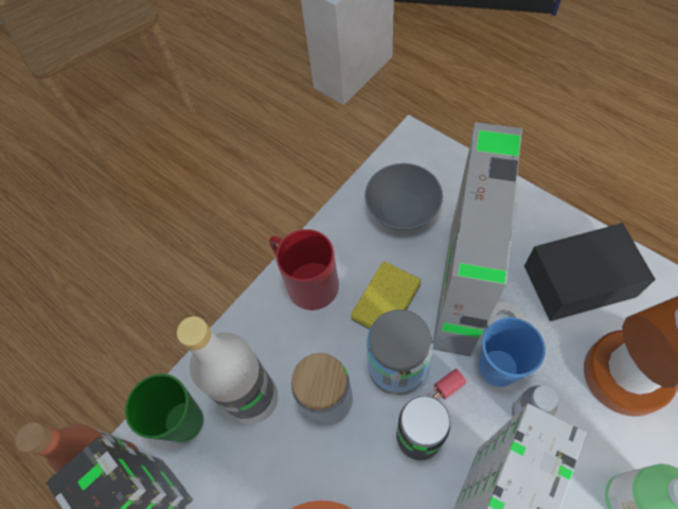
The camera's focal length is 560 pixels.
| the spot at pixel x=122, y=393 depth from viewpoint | 1.715 meters |
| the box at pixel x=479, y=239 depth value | 0.620 meters |
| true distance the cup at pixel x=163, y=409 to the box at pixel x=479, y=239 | 0.509 meters |
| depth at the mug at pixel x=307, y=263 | 0.913 meters |
